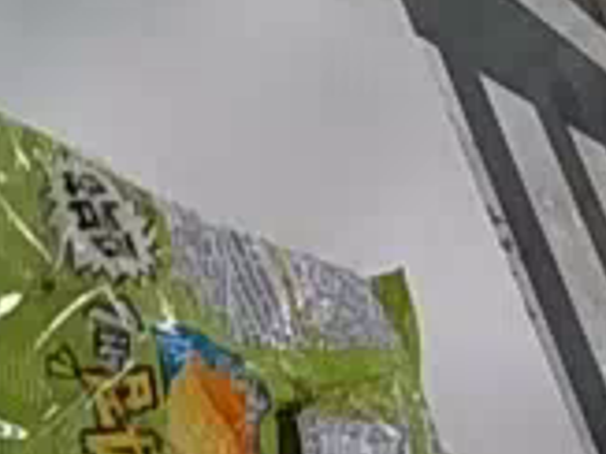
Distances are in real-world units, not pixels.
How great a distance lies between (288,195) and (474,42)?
3353mm

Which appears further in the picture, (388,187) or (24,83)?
(388,187)

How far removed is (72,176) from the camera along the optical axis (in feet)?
0.927

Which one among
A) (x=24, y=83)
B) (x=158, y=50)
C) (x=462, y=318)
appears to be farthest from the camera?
(x=462, y=318)

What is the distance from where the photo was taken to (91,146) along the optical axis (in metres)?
0.345

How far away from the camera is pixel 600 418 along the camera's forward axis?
280.5cm

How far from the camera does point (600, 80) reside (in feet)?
17.739

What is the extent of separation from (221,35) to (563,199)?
331.9 centimetres

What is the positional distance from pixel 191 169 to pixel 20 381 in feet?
0.561

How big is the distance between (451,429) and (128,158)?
238mm

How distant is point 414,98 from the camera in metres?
0.640

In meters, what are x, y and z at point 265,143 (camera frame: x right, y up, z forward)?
(-0.022, 0.045, 0.452)

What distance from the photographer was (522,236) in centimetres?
300.3

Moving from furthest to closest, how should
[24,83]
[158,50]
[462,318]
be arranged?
[462,318]
[158,50]
[24,83]

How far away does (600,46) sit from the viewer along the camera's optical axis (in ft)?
19.500

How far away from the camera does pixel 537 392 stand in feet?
1.855

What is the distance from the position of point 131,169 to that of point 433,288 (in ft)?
0.773

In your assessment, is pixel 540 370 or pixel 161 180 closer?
pixel 161 180

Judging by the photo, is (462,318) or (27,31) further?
(462,318)

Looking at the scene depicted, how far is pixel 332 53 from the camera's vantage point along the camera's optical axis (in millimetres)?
569

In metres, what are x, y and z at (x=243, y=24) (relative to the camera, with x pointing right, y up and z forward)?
(-0.037, 0.120, 0.493)

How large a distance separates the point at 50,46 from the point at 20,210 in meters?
0.112

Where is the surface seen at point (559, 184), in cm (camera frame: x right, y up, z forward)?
(110.4, 17.7, 366.3)
